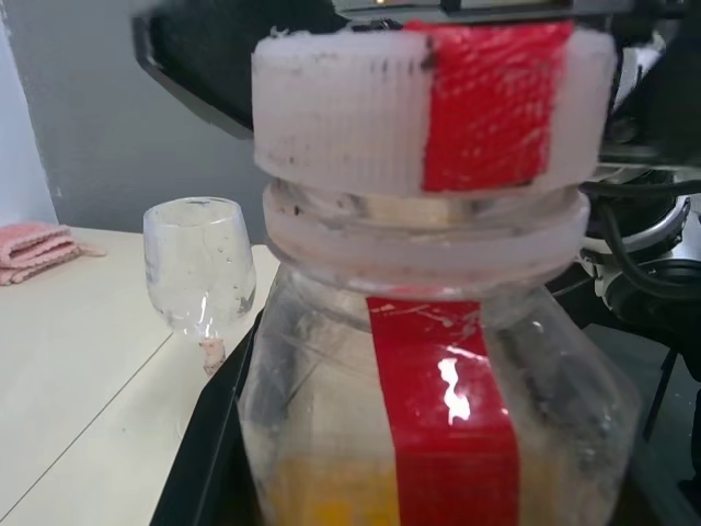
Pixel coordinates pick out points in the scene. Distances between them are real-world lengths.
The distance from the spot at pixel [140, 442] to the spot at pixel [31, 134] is 67.4 cm.
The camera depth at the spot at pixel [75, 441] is 31.4 cm.
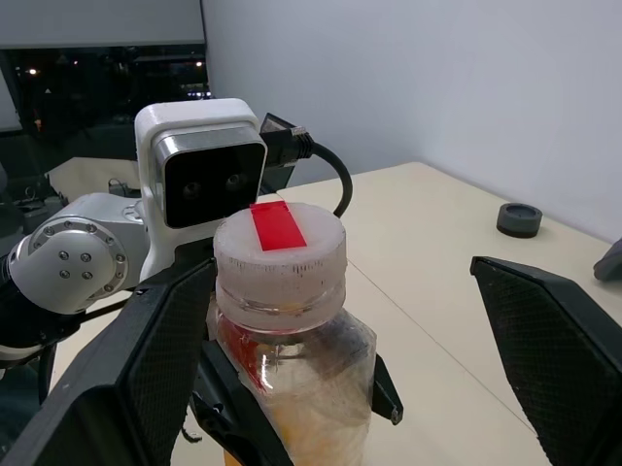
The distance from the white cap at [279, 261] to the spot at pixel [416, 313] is 38.7 cm.
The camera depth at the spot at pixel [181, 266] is 8.9 cm.
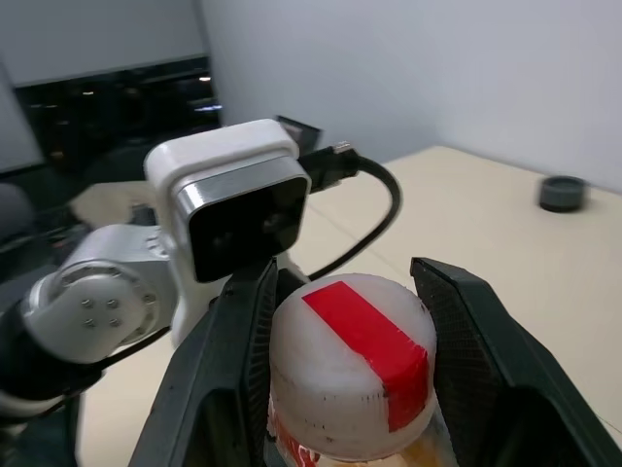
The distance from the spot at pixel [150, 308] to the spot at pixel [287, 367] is 14.8 cm.
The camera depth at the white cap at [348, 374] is 7.5 cm.
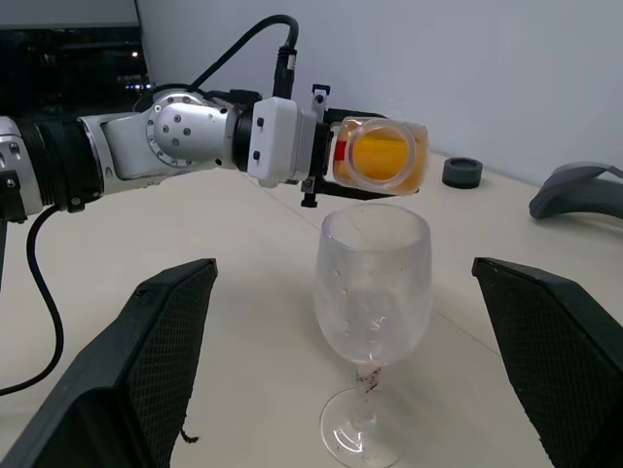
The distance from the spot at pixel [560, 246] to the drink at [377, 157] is 37.8 cm.
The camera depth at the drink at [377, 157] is 23.2 cm.
